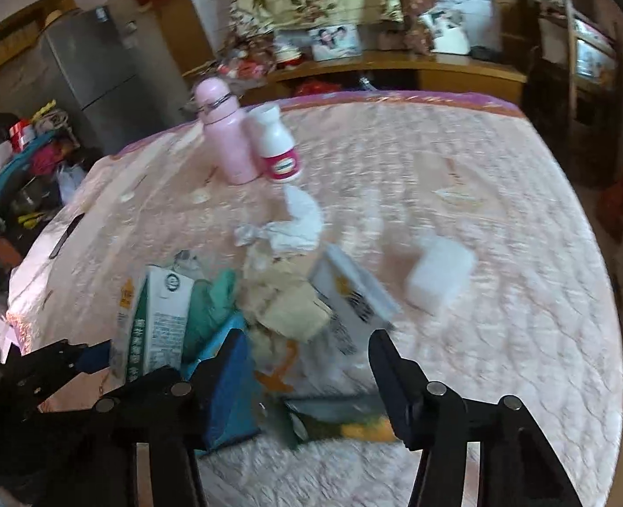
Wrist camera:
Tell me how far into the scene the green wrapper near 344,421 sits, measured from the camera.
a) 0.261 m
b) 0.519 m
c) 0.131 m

c

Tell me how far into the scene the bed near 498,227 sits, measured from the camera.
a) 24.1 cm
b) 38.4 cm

a

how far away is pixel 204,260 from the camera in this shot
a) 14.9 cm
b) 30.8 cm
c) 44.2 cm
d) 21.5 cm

b

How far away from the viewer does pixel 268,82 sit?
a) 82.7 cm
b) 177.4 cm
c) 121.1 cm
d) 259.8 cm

c

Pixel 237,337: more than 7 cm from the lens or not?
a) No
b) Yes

b

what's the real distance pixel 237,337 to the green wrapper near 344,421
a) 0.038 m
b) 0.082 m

b

